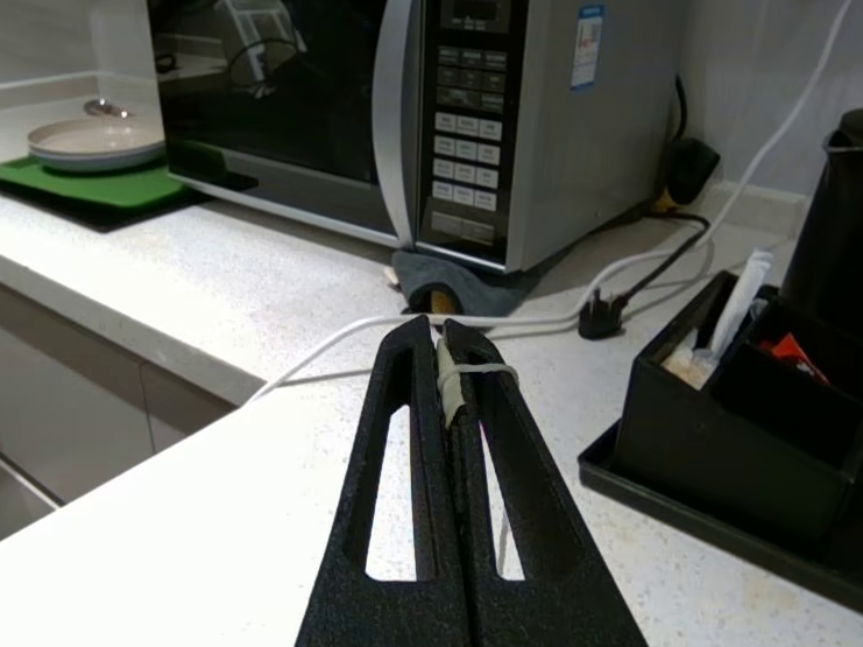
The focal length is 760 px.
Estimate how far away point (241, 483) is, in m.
0.47
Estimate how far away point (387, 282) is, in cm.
72.1
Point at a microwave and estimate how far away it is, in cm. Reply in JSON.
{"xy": [414, 99], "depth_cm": 63.4}
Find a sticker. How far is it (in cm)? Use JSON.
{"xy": [589, 18], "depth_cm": 61.7}
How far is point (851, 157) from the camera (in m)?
0.48
